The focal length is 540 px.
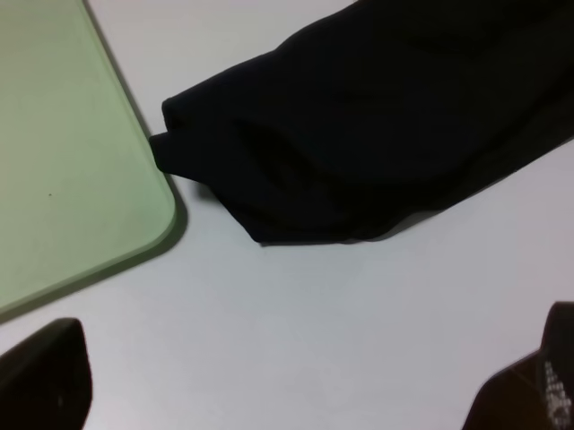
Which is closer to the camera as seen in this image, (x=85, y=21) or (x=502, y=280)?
(x=502, y=280)

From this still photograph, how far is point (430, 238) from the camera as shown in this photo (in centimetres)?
39.1

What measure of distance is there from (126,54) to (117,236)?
0.19 m

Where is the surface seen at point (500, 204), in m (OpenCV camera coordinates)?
(0.158, -0.005, 0.405)

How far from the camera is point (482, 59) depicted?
44.7 cm

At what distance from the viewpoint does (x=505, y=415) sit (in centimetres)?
33.0

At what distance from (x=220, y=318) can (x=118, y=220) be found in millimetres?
108

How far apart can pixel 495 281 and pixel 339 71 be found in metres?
0.20

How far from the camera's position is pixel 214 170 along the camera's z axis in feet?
1.30

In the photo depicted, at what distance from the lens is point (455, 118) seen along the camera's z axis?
423 millimetres

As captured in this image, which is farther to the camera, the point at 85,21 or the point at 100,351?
the point at 85,21

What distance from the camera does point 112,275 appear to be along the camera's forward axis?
38.6cm

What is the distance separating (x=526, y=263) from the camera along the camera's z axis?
0.38 meters

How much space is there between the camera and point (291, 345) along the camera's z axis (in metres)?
0.35

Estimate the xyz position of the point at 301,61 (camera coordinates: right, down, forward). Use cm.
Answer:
(1.3, -12.1, 43.9)

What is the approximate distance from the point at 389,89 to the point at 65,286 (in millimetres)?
281

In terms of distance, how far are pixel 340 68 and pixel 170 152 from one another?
15.0 centimetres

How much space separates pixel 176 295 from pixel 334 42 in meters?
0.24

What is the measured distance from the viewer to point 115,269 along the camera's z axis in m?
0.39

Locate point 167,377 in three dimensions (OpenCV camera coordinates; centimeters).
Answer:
(-7.5, 10.5, 34.7)
